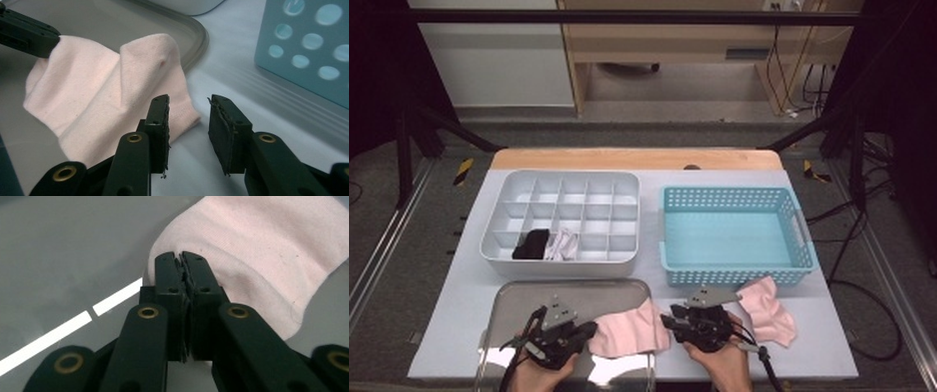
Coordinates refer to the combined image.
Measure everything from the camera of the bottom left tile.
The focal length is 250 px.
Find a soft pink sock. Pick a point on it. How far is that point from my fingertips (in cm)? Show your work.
Where the fingertips would meet: pixel (174, 275), depth ≈ 11.4 cm
Soft pink sock: pixel (258, 236), depth ≈ 12.9 cm
Forward = object depth − fingertip depth = 12.9 − 11.4 = 1.5 cm
Right of the fingertips ≈ 4.5 cm
Down from the fingertips ≈ -1.9 cm
Distance = √(forward² + right² + down²) = √(1.5² + 4.5² + (-1.9)²) = 5.1 cm
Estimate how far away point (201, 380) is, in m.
0.103
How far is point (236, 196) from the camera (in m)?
0.137
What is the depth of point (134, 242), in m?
0.135
